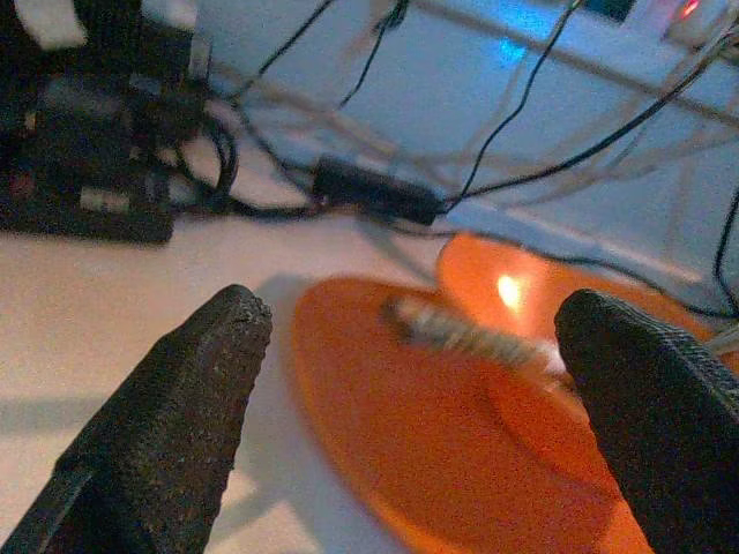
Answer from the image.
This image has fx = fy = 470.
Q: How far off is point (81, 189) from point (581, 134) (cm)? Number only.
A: 43
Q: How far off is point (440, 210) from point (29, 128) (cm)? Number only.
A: 35
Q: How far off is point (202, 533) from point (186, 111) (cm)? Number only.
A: 42
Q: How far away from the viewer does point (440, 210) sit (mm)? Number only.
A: 485
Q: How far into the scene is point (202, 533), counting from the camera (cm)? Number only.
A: 7
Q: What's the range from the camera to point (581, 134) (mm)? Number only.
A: 460
